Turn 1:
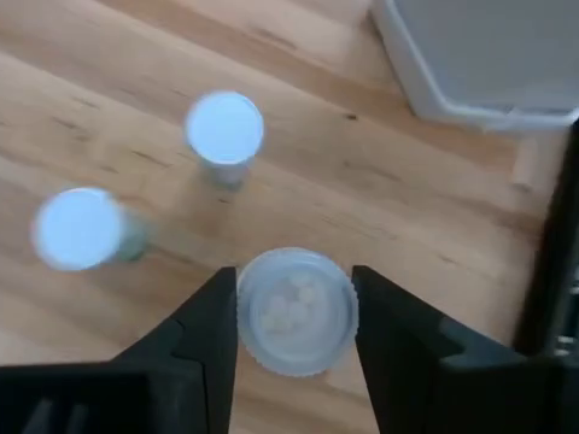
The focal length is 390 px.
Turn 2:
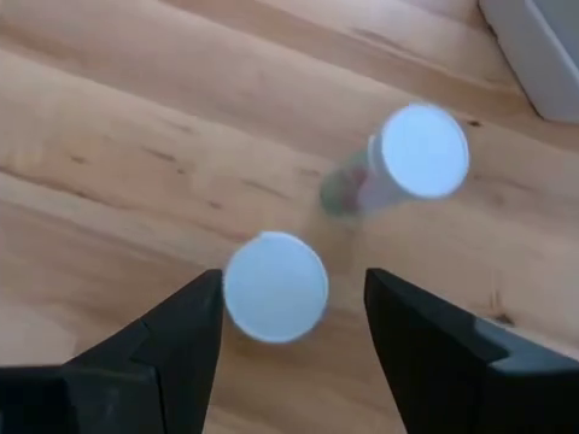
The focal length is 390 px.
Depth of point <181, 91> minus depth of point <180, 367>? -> 0.096 m
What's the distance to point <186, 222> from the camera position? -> 0.155 m
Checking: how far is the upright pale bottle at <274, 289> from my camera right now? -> 0.097 m
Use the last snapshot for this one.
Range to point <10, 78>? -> 0.148 m
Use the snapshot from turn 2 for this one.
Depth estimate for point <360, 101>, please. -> 0.180 m
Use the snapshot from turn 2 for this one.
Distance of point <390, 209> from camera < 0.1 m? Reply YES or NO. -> NO
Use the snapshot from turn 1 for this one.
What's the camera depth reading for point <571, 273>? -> 0.207 m
